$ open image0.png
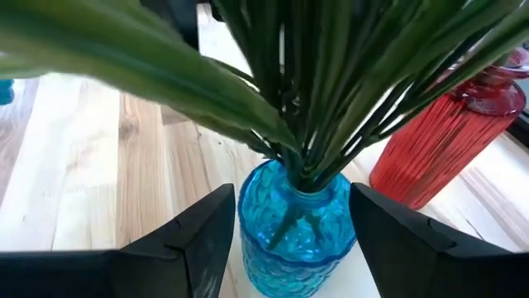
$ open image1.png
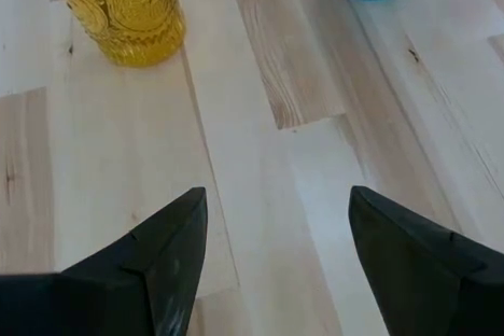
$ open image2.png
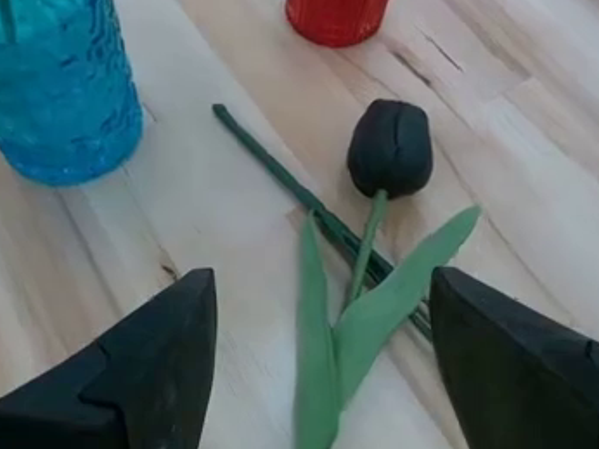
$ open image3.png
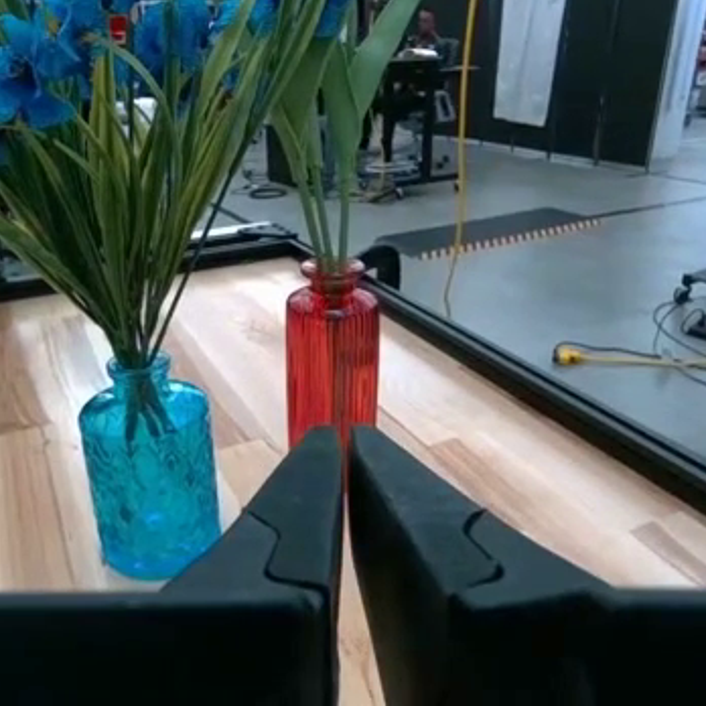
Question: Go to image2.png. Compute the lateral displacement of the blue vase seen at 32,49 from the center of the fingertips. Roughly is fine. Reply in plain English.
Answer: The horizontal offset in the image from the tool tip to the blue vase seen at 32,49 is 0.09 m to the left.

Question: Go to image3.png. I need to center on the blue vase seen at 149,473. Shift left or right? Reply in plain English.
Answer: Measured against the claw, the blue vase seen at 149,473 lies left.

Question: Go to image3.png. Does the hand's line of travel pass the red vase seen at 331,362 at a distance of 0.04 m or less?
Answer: no

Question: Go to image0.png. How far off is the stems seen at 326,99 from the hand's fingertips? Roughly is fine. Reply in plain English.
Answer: The separation between the fingertips and the stems seen at 326,99 measures 0.05 m.

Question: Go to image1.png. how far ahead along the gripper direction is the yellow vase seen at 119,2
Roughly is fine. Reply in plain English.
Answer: For the fingertips to be even with the yellow vase seen at 119,2, the arm must advance 0.11 m.

